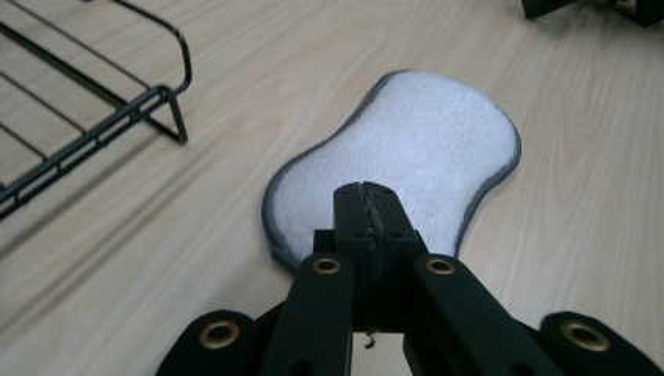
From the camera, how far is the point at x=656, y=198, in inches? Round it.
9
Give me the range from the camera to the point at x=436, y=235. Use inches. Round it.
7
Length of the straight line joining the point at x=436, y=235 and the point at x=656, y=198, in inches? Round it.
7
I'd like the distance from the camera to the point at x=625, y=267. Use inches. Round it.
7
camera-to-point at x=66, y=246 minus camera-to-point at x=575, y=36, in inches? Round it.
-6
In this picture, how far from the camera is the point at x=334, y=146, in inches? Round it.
7
